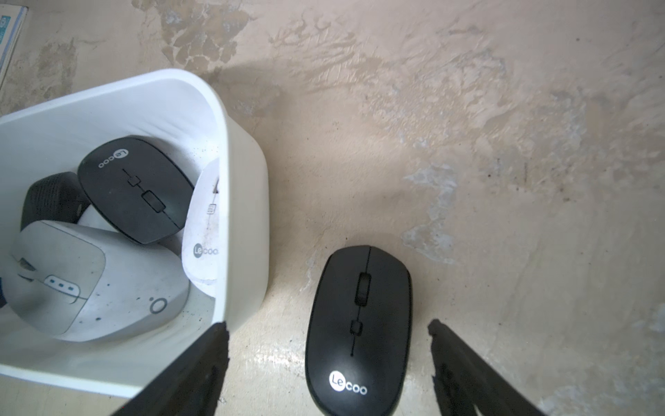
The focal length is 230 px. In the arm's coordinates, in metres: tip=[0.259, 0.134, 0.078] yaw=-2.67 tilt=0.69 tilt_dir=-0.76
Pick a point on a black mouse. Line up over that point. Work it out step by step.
Black mouse: pixel (360, 323)
Where the gripper would land: (348, 314)
Error right in the image ≈ 0.006 m
Error up in the image ≈ -0.004 m
Image right, in the arm's axes = (cos(yaw), sin(yaw)) = (cos(-2.67), sin(-2.67)) = (-0.891, -0.454)
Image up, in the arm's axes = (-sin(yaw), cos(yaw)) = (0.454, -0.891)
Move = error right × image right + error up × image up = 0.006 × (-0.891, -0.454) + (-0.004) × (0.454, -0.891) = (-0.007, 0.001) m
Target = tip + move = (0.259, 0.134) + (-0.007, 0.001) = (0.252, 0.135) m
Length of the move = √((-0.007)² + 0.001²) = 0.007 m
Lined up to begin with (within 0.02 m)? 0.007 < 0.02, so yes
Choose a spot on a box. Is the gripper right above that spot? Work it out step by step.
Box: pixel (244, 201)
Where the gripper would land: (348, 314)
Error right in the image ≈ -0.056 m
Error up in the image ≈ 0.059 m
Image right, in the arm's axes = (cos(yaw), sin(yaw)) = (cos(-2.67), sin(-2.67)) = (-0.891, -0.454)
Image up, in the arm's axes = (-sin(yaw), cos(yaw)) = (0.454, -0.891)
Move = error right × image right + error up × image up = -0.056 × (-0.891, -0.454) + 0.059 × (0.454, -0.891) = (0.077, -0.027) m
Target = tip + move = (0.259, 0.134) + (0.077, -0.027) = (0.336, 0.107) m
Length of the move = √(0.077² + (-0.027)²) = 0.082 m
Lined up (within 0.02 m)? 0.082 ≥ 0.02, so no
